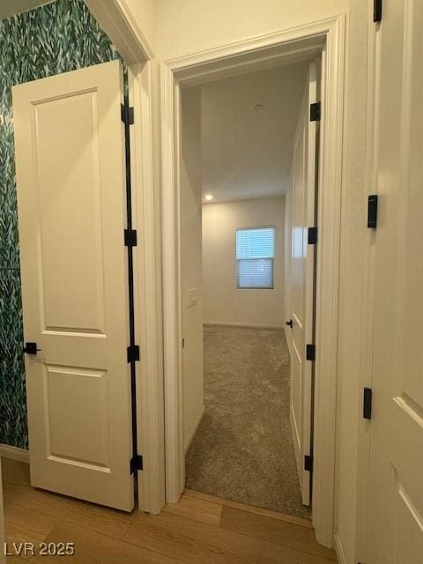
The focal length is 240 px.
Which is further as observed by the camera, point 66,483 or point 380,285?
point 66,483

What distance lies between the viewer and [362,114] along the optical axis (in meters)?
0.92

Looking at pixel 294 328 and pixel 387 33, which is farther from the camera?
pixel 294 328

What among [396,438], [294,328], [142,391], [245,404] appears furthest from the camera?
[245,404]

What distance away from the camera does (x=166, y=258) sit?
134cm

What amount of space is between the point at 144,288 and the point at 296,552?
1.51 m

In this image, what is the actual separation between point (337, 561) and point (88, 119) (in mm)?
2502

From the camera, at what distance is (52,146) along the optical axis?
131cm

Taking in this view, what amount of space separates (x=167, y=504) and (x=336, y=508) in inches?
36.2

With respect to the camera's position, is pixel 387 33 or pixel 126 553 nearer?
pixel 387 33

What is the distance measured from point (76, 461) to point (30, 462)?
1.18 ft

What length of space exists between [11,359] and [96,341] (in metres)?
0.90

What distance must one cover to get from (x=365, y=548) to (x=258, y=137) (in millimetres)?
3342

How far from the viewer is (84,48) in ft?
4.51

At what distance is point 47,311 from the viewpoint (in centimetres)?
138

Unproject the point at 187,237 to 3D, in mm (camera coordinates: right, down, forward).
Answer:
(-184, -338, 1815)

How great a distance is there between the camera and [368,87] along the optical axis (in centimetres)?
86

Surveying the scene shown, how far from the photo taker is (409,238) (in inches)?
24.4

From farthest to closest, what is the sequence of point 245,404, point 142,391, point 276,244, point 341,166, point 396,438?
point 276,244
point 245,404
point 142,391
point 341,166
point 396,438

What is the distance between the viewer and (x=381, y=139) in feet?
2.57

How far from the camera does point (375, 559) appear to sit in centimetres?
80

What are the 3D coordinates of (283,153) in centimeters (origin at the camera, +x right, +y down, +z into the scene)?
(98, -175, 326)

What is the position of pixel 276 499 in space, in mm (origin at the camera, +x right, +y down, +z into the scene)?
(392, 1314, 1446)
